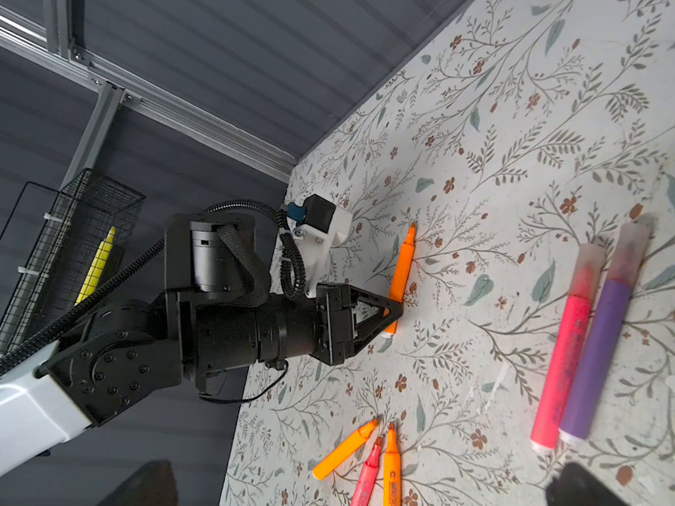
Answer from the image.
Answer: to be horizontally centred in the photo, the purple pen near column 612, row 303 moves left.
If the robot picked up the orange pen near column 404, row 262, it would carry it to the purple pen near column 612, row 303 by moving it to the right in the frame.
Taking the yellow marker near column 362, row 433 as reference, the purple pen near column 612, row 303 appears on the right side in the photo.
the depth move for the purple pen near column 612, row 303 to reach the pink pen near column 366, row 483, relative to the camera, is farther
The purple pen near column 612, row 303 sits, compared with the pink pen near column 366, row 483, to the right in the photo.
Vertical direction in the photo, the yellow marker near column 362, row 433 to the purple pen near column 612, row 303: up.
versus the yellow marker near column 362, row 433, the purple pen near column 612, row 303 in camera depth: closer
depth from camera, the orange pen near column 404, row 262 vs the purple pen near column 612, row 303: farther
